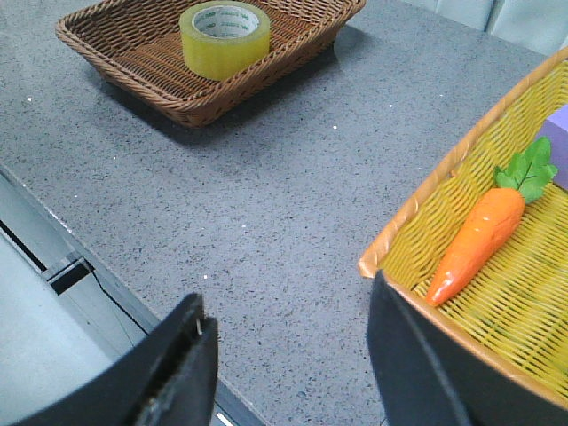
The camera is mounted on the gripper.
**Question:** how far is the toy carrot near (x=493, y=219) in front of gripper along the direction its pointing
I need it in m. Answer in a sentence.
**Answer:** The fingertips would draw level with the toy carrot near (x=493, y=219) after a forward move of 0.248 meters.

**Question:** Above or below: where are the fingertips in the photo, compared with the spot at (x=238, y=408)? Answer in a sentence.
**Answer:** The fingertips appear above the spot at (x=238, y=408) in the photo.

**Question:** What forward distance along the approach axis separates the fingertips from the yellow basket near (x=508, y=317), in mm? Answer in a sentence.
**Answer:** In the gripper's forward direction, the gap from the tips to the yellow basket near (x=508, y=317) measures 201 millimeters.

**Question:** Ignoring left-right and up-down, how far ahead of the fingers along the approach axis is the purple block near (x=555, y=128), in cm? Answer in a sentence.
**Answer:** Only counting the approach direction, the purple block near (x=555, y=128) is forward of the fingertip plane by 31.5 centimeters.

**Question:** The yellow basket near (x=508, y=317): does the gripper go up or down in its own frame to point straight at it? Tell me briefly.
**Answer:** Move down.

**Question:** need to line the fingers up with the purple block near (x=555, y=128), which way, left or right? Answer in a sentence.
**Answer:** In this image, the purple block near (x=555, y=128) sits on the gripper's right.

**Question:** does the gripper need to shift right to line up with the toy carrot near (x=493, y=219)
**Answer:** Yes.

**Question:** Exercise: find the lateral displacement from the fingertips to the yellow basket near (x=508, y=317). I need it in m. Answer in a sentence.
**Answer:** I need to move sideways to line up with the yellow basket near (x=508, y=317), and the move is 0.176 meters right.

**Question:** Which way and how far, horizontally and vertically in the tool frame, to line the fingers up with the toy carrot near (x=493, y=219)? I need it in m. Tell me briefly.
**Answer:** Go 0.175 meters right and 0.073 meters down.

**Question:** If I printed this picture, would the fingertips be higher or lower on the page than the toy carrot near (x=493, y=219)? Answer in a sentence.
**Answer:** In the picture, the fingertips appear lower than the toy carrot near (x=493, y=219).

